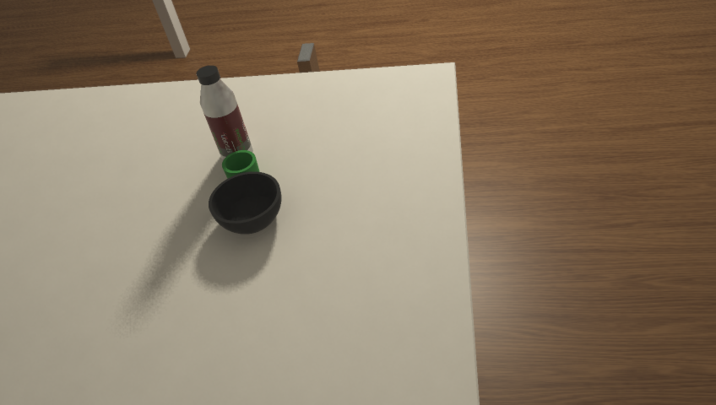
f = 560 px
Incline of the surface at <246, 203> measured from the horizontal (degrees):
0
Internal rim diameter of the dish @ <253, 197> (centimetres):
8.9
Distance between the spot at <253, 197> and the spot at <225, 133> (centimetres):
10.7
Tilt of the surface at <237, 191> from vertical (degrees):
23
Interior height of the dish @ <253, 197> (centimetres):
3.3
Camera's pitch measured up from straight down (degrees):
45
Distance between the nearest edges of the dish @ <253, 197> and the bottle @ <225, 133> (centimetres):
7.4
